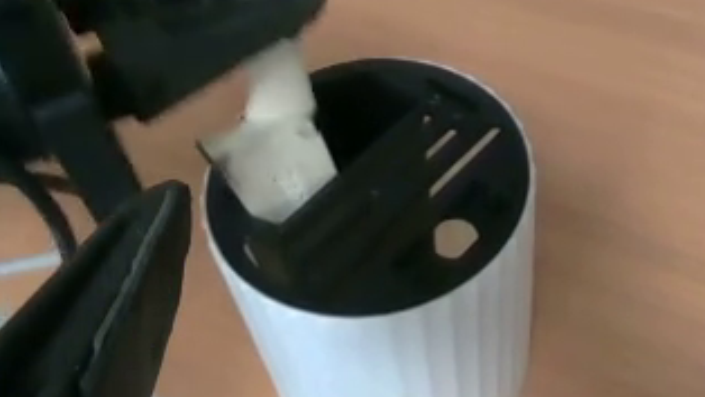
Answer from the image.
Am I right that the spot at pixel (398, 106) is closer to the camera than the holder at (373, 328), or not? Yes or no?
No.

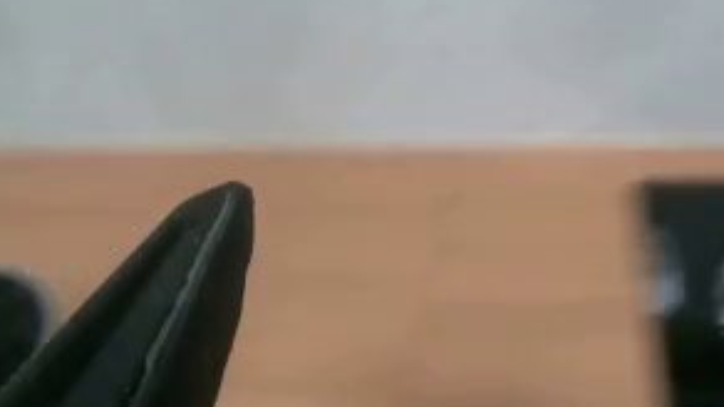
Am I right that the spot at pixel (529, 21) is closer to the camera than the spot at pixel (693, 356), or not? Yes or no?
No.

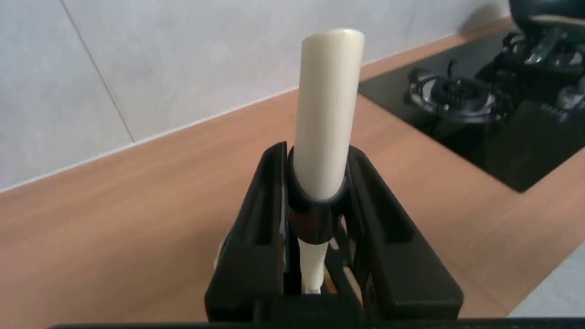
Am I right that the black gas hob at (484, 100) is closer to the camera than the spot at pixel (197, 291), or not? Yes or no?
No.

